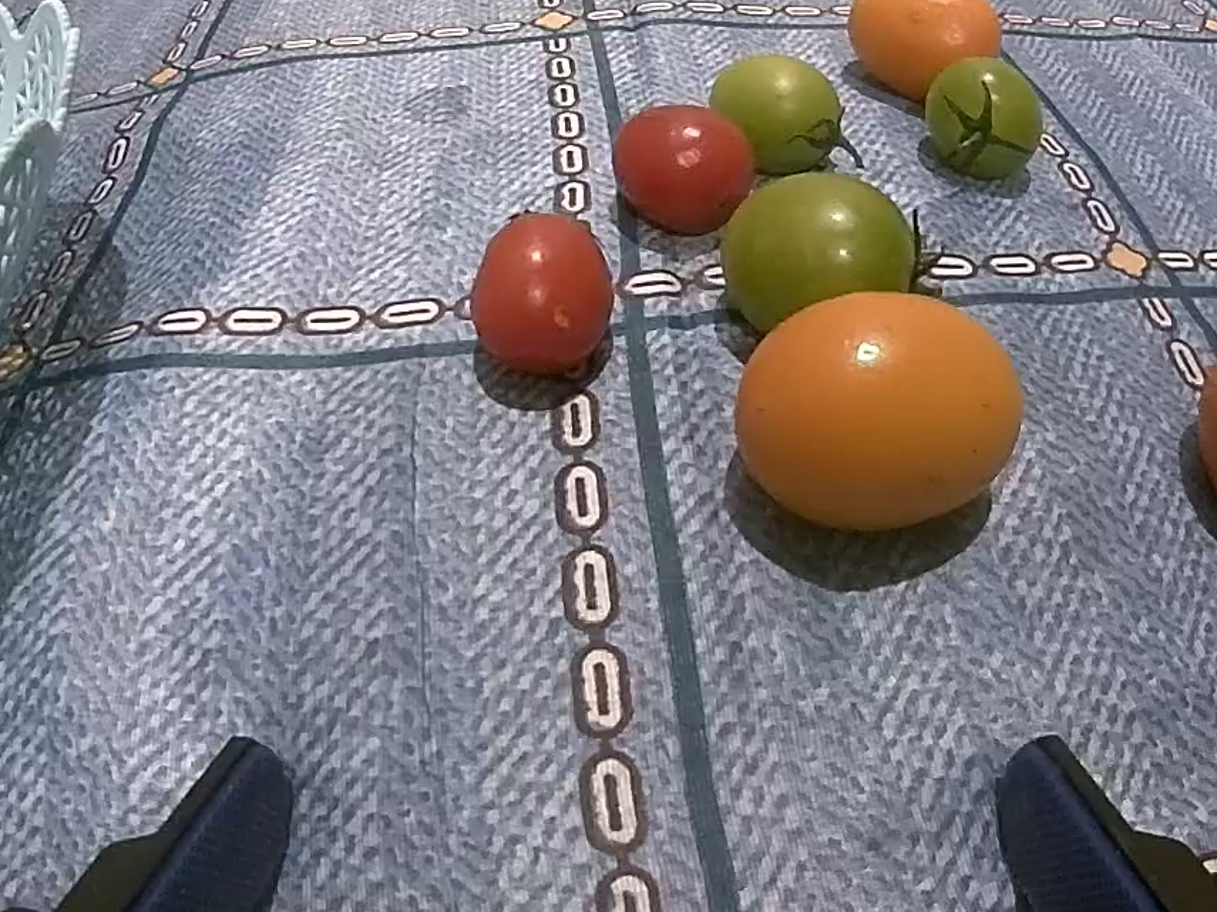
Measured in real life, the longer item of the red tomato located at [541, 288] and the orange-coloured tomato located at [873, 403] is the orange-coloured tomato.
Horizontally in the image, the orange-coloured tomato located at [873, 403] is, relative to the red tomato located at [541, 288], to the right.
